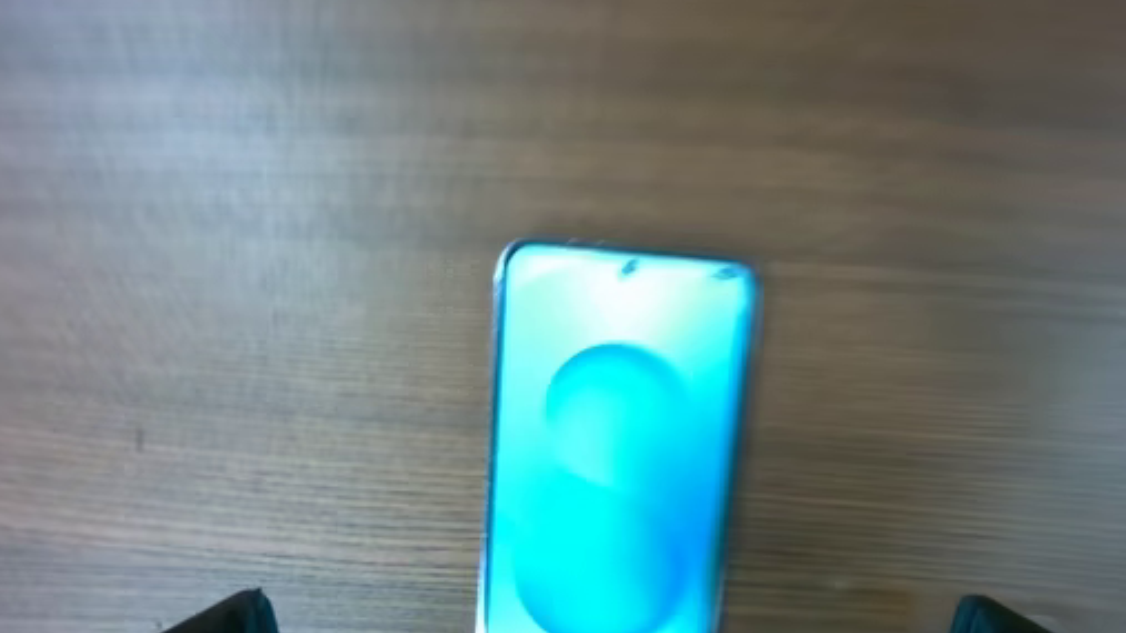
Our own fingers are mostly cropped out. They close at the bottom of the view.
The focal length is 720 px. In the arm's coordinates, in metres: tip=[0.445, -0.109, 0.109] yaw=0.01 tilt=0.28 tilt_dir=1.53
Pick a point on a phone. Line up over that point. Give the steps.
Phone: at (625, 323)
Going straight down, the gripper lands at: (614, 425)
Gap right in the image ≈ 0.003 m
Gap up in the image ≈ 0.029 m
Image right, in the arm's axes = (cos(yaw), sin(yaw)) = (cos(0.01), sin(0.01)) = (1.000, 0.010)
Image up, in the arm's axes = (-sin(yaw), cos(yaw)) = (-0.010, 1.000)
Move = gap right · image right + gap up · image up = 0.003 · (1.000, 0.010) + 0.029 · (-0.010, 1.000) = (0.003, 0.029) m
Target = tip + move = (0.445, -0.109) + (0.003, 0.029) = (0.448, -0.080) m
Length of the move = √(0.003² + 0.029²) = 0.029 m
Lined up to begin with (within 0.02 m)? 0.029 ≥ 0.02, so no
